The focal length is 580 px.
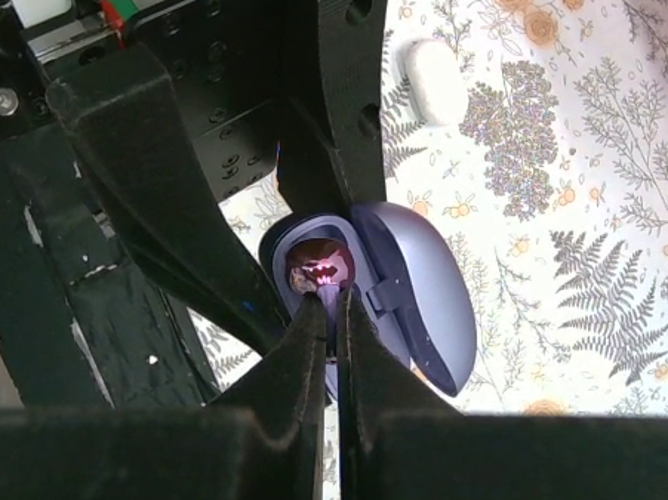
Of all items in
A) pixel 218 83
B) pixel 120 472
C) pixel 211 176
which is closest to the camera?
pixel 120 472

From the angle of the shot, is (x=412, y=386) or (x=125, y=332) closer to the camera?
(x=412, y=386)

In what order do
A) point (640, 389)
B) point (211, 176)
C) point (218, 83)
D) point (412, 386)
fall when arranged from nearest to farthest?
point (412, 386)
point (218, 83)
point (211, 176)
point (640, 389)

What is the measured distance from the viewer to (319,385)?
3.62 inches

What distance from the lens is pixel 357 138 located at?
15.7 cm

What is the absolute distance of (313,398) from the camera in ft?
0.283

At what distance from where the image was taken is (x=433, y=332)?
15.2 cm

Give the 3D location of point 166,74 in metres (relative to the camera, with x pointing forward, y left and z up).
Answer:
(0.112, 0.032, 0.034)

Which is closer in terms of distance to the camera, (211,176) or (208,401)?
(211,176)

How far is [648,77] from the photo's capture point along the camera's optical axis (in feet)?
1.619

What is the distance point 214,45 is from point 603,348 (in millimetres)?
473

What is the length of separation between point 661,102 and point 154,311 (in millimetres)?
458

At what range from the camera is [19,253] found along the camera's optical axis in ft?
1.369

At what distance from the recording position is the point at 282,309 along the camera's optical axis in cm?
16.0

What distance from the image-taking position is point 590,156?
1.604 ft

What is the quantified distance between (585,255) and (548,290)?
45 millimetres

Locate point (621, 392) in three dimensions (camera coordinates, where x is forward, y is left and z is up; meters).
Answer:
(0.509, -0.253, -0.126)

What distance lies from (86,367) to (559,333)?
380 mm

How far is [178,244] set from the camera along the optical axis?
0.141 metres

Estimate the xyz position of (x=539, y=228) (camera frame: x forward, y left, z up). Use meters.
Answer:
(0.485, -0.173, 0.018)

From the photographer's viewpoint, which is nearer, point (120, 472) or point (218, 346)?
point (120, 472)

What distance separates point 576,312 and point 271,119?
403mm

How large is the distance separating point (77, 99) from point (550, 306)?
1.495 feet
